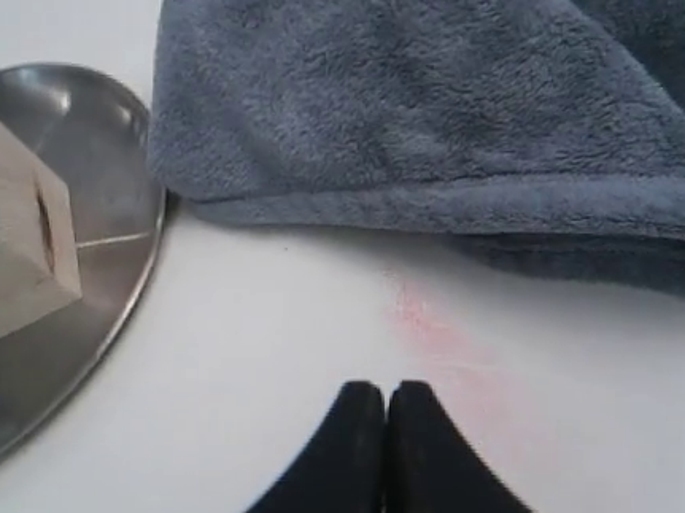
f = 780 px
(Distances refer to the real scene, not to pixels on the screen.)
Between point column 377, row 143 and point column 3, row 324, the distance is 21cm.
Between point column 549, row 494 and point column 487, row 421, the distance is 4cm.
Between point column 158, row 470 and point column 579, row 458, the distance is 18cm.
The estimated depth of point column 3, row 324 from the camera is 40cm.
Measured from the camera, point column 487, row 421 is 30cm away.
